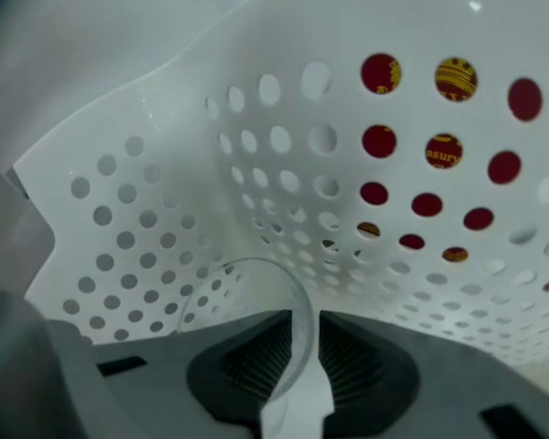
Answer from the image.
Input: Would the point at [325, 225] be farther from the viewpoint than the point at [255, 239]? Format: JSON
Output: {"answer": false}
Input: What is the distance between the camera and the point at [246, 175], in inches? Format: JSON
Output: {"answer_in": 3.2}
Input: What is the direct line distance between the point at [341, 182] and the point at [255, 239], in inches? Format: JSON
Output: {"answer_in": 3.2}
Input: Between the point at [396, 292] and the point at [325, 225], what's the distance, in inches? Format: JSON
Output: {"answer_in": 1.9}
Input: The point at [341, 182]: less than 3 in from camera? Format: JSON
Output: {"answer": true}
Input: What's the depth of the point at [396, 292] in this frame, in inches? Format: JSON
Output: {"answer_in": 2.5}
